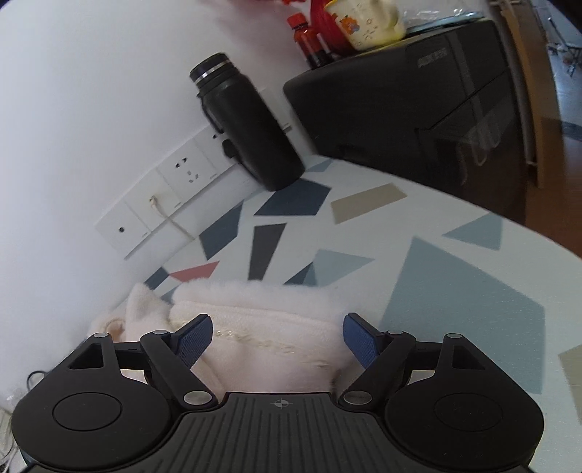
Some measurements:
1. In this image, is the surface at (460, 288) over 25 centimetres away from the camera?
No
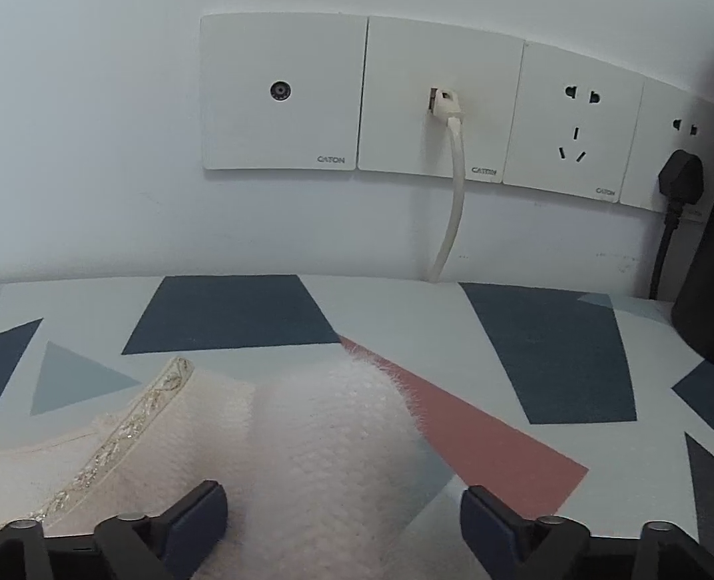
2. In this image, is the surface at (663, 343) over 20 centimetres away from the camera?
Yes
